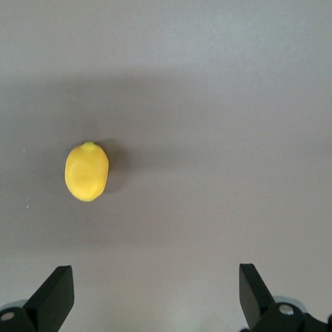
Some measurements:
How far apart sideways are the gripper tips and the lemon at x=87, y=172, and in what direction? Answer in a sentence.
Laterally, the lemon at x=87, y=172 lies away from the gripper tips by 11.2 cm to the left.
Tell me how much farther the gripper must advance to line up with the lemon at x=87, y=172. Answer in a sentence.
Counting only the direction the gripper points, the lemon at x=87, y=172 is ahead of the jaw tips by 24.3 cm.
